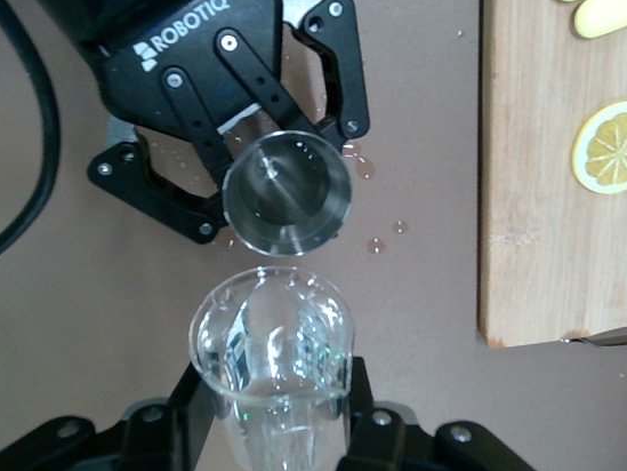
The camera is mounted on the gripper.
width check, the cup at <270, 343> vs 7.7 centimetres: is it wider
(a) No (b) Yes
(a)
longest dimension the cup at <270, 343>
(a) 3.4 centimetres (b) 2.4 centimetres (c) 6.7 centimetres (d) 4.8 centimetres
(c)
